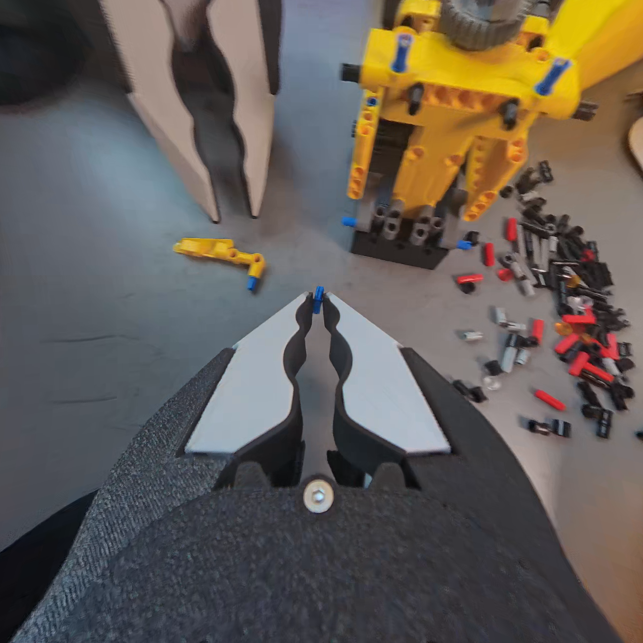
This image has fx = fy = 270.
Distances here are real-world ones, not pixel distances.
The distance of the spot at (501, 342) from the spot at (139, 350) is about 22.5 centimetres.
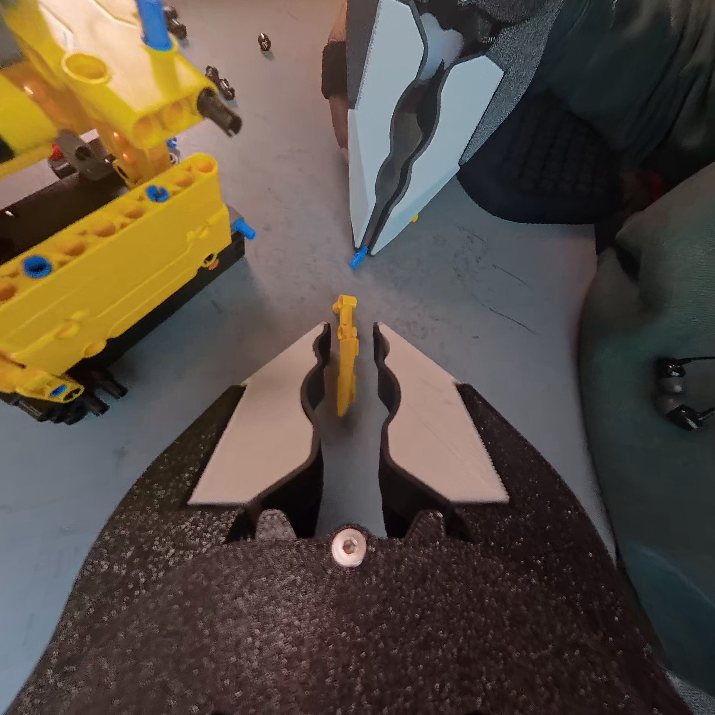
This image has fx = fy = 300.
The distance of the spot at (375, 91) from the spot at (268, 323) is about 12.0 centimetres.
